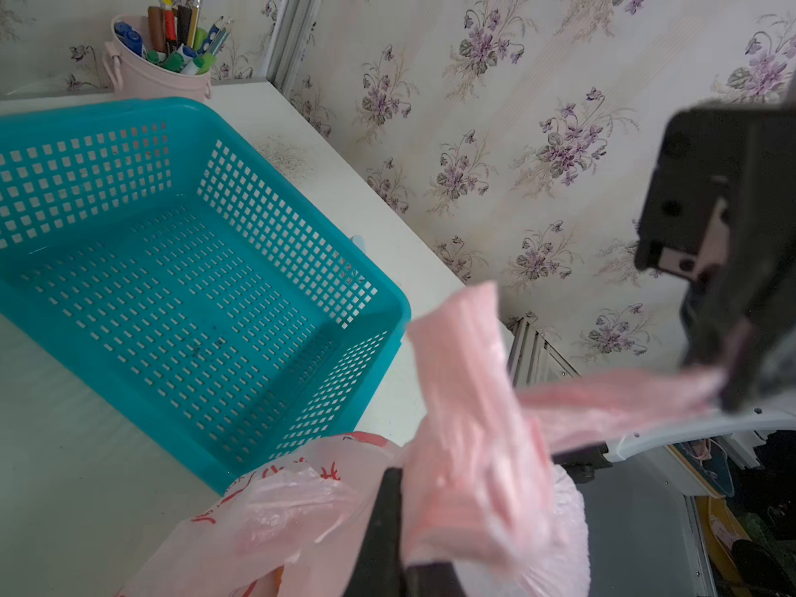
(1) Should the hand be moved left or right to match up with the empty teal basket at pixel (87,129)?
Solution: left
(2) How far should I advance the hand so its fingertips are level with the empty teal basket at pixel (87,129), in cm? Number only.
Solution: 27.0
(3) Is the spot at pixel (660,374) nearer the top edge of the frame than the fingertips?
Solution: yes
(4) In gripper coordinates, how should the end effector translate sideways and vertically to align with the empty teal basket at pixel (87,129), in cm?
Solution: 28.6 to the left, 7.6 up
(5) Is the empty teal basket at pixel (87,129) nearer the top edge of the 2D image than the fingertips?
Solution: yes
